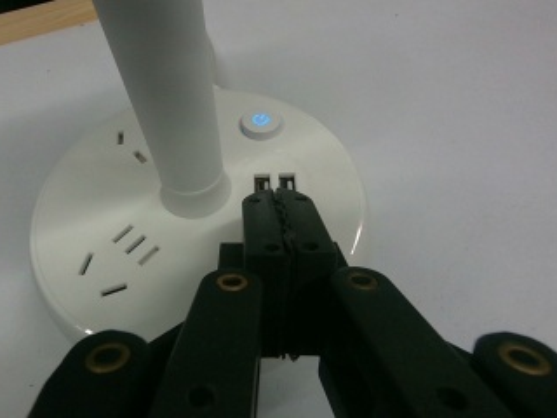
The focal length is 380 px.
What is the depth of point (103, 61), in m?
0.233
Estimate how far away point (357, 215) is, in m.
0.123
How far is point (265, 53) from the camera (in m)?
0.229
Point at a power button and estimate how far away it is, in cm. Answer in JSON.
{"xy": [260, 121], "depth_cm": 14.6}
